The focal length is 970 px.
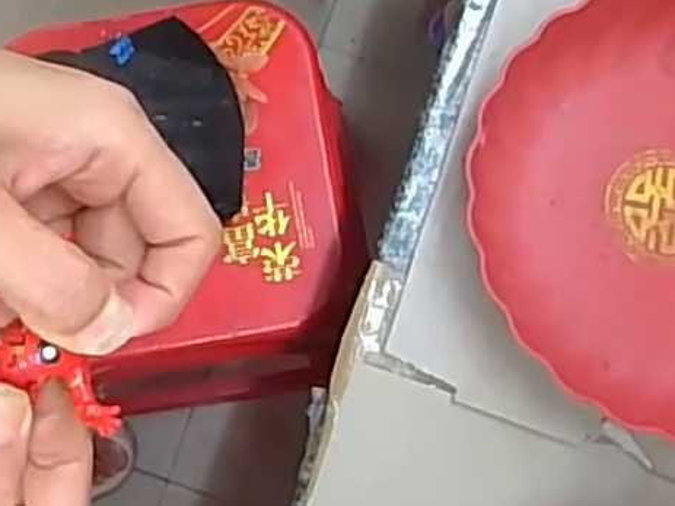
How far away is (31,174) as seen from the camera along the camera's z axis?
23.3 centimetres

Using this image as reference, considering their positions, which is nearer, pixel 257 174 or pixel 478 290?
pixel 478 290

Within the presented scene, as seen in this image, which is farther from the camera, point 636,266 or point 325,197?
point 325,197

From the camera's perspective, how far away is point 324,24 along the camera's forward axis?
4.416ft

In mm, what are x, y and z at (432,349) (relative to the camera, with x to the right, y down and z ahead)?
(52, 52, 554)

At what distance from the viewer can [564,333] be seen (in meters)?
0.560

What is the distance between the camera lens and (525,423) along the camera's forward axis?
547mm

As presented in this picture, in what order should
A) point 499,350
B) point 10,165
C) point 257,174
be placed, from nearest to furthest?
1. point 10,165
2. point 499,350
3. point 257,174

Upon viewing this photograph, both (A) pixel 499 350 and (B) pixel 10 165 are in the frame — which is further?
(A) pixel 499 350

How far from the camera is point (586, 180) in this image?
573mm

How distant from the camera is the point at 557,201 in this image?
22.37 inches

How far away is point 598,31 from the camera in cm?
55.9

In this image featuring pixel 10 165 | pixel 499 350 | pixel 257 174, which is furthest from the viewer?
pixel 257 174

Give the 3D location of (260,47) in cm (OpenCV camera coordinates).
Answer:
(-6.7, -17.8, 82.7)

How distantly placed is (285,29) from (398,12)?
0.523 meters

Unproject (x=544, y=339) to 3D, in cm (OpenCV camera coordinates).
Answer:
(11.4, 4.6, 55.7)

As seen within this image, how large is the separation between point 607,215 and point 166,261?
37.9 cm

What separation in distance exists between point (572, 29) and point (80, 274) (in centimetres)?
40.2

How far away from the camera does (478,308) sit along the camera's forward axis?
562mm

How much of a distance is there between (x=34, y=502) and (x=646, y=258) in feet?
1.326

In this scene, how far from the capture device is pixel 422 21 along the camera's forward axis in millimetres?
1310

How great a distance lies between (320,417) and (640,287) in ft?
0.644
